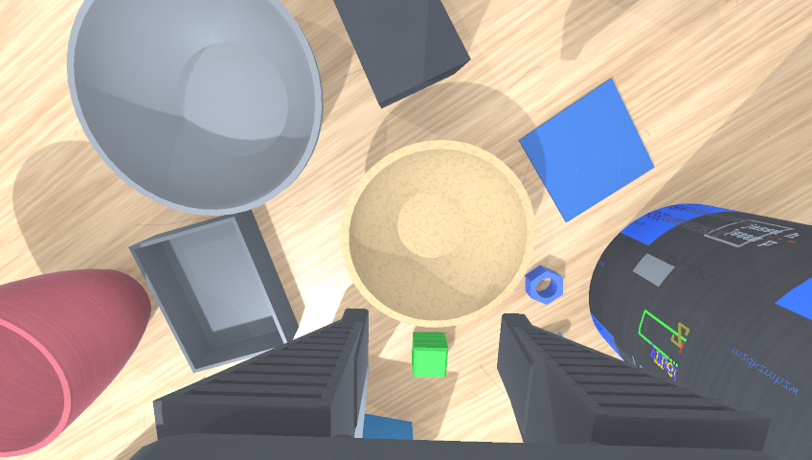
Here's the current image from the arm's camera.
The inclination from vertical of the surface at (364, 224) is 38°.
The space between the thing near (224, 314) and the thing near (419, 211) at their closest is 0.05 metres.
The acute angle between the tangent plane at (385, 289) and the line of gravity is 32°.
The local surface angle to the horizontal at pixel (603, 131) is 0°.
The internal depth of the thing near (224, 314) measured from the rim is 0.02 metres.
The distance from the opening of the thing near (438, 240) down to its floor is 0.03 metres.
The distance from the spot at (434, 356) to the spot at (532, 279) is 0.07 metres.
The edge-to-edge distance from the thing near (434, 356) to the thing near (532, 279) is 0.06 metres.
